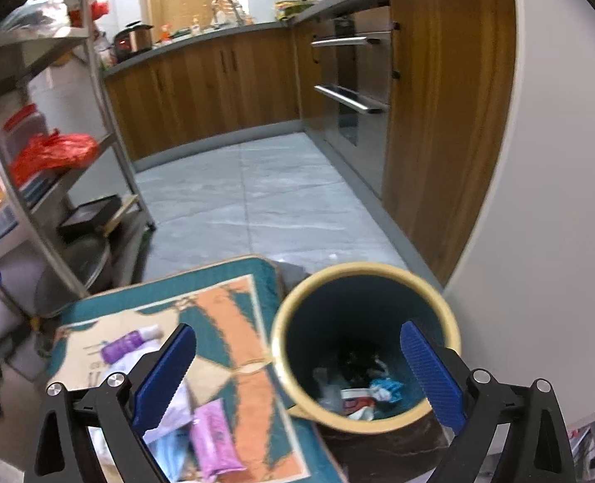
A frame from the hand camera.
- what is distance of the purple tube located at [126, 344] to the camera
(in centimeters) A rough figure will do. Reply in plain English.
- The z-distance from the camera to the purple tube located at [126, 344] is 32 centimeters.
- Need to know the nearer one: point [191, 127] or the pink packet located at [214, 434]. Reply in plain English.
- Comparing how far point [191, 127] and the pink packet located at [214, 434] are from the camera, the nearer is the pink packet located at [214, 434].
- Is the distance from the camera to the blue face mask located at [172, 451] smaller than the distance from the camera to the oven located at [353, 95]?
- yep
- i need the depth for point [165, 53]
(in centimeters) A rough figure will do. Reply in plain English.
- The depth of point [165, 53] is 105 centimeters.
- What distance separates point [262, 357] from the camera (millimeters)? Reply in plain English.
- Looking through the camera, point [262, 357] is about 323 millimeters away.
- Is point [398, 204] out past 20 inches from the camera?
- yep
